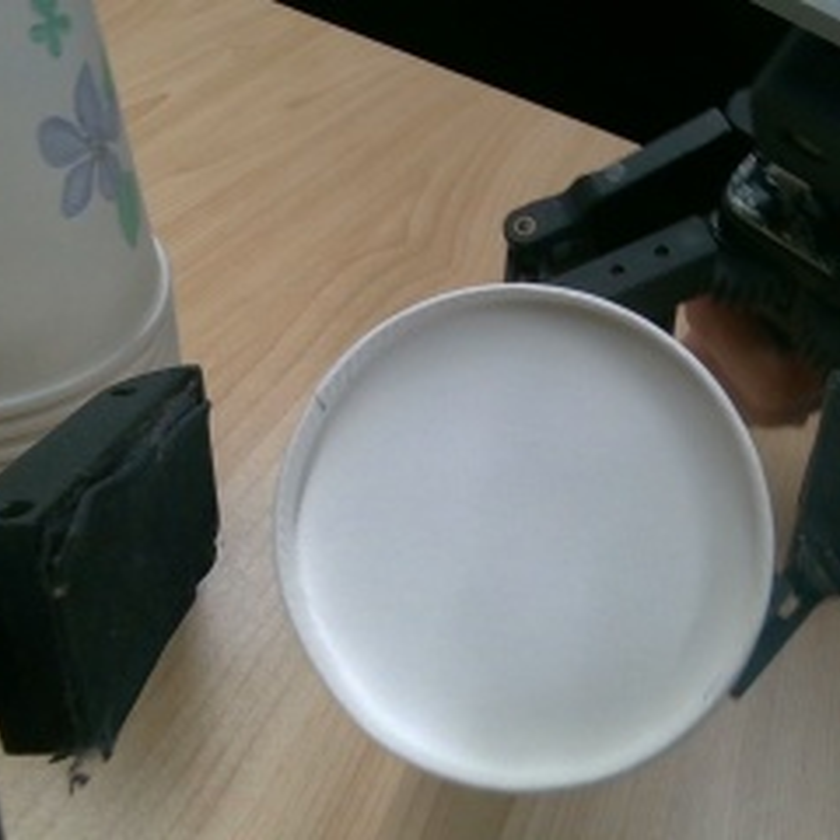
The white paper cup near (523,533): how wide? 5.6 centimetres
